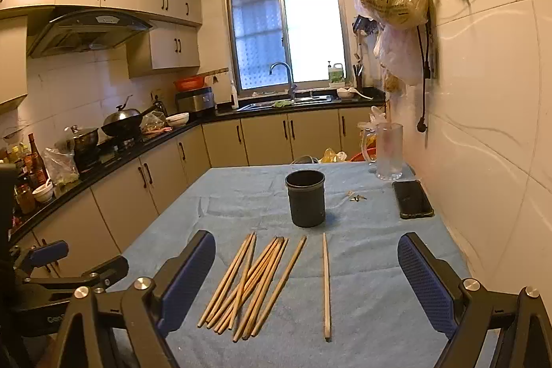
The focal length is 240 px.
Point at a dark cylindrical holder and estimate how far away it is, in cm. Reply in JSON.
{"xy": [303, 189], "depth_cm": 46.9}
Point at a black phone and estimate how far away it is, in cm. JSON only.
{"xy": [414, 204], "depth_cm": 52.3}
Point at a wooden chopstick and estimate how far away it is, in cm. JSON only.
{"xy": [301, 243], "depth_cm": 45.2}
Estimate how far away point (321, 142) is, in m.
1.776
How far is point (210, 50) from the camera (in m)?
2.134
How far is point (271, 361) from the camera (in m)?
0.228
